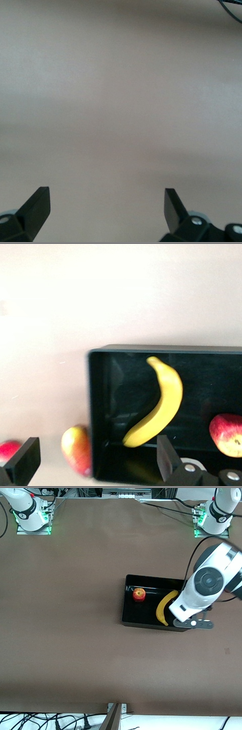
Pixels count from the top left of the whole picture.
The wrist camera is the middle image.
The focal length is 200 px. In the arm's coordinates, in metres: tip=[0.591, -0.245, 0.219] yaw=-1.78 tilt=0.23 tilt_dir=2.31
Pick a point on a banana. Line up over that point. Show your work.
Banana: pixel (160, 404)
Spot straight below the gripper: (123, 364)
Offset right in the image ≈ 0.071 m
Offset up in the image ≈ -0.070 m
Image right, in the arm's axes = (cos(yaw), sin(yaw)) = (cos(-1.78), sin(-1.78)) = (-0.208, -0.978)
Image up, in the arm's axes = (-sin(yaw), cos(yaw)) = (0.978, -0.208)
Move = offset right * image right + offset up * image up = 0.071 * (-0.208, -0.978) + (-0.070) * (0.978, -0.208) = (-0.083, -0.055) m
New position = tip + move = (0.591, -0.245) + (-0.083, -0.055) = (0.508, -0.300) m
Length of the move = sqrt((-0.083)^2 + (-0.055)^2) = 0.100 m
Lined up already (within 0.02 m)? 0.100 >= 0.02, so no
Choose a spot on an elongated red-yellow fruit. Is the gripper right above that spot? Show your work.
Elongated red-yellow fruit: pixel (77, 450)
Spot straight below the gripper: (123, 364)
Offset right in the image ≈ -0.091 m
Offset up in the image ≈ -0.168 m
Image right, in the arm's axes = (cos(yaw), sin(yaw)) = (cos(-1.78), sin(-1.78)) = (-0.208, -0.978)
Image up, in the arm's axes = (-sin(yaw), cos(yaw)) = (0.978, -0.208)
Move = offset right * image right + offset up * image up = -0.091 * (-0.208, -0.978) + (-0.168) * (0.978, -0.208) = (-0.145, 0.124) m
New position = tip + move = (0.591, -0.245) + (-0.145, 0.124) = (0.446, -0.121) m
Length of the move = sqrt((-0.145)^2 + 0.124^2) = 0.191 m
Lined up (within 0.02 m)? 0.191 >= 0.02, so no
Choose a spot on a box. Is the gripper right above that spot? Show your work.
Box: pixel (100, 409)
Spot straight below the gripper: (123, 364)
Offset right in the image ≈ -0.040 m
Offset up in the image ≈ -0.077 m
Image right, in the arm's axes = (cos(yaw), sin(yaw)) = (cos(-1.78), sin(-1.78)) = (-0.208, -0.978)
Image up, in the arm's axes = (-sin(yaw), cos(yaw)) = (0.978, -0.208)
Move = offset right * image right + offset up * image up = -0.040 * (-0.208, -0.978) + (-0.077) * (0.978, -0.208) = (-0.067, 0.055) m
New position = tip + move = (0.591, -0.245) + (-0.067, 0.055) = (0.524, -0.190) m
Length of the move = sqrt((-0.067)^2 + 0.055^2) = 0.087 m
Lined up (within 0.02 m)? 0.087 >= 0.02, so no
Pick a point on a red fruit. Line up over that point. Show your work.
Red fruit: pixel (0, 454)
Spot straight below the gripper: (123, 364)
Offset right in the image ≈ -0.262 m
Offset up in the image ≈ -0.191 m
Image right, in the arm's axes = (cos(yaw), sin(yaw)) = (cos(-1.78), sin(-1.78)) = (-0.208, -0.978)
Image up, in the arm's axes = (-sin(yaw), cos(yaw)) = (0.978, -0.208)
Move = offset right * image right + offset up * image up = -0.262 * (-0.208, -0.978) + (-0.191) * (0.978, -0.208) = (-0.132, 0.296) m
New position = tip + move = (0.591, -0.245) + (-0.132, 0.296) = (0.459, 0.051) m
Length of the move = sqrt((-0.132)^2 + 0.296^2) = 0.324 m
Lined up already (within 0.02 m)? 0.324 >= 0.02, so no
